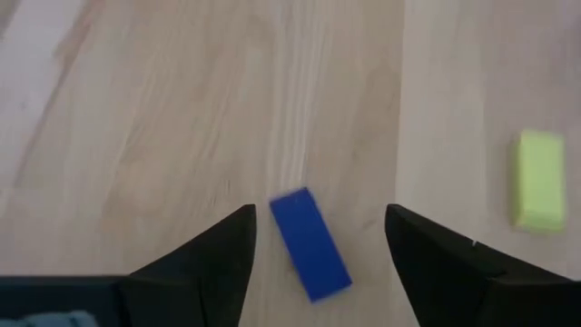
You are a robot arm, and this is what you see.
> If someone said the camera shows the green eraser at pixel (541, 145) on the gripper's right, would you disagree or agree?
Agree
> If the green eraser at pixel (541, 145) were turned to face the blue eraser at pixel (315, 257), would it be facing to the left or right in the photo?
Left
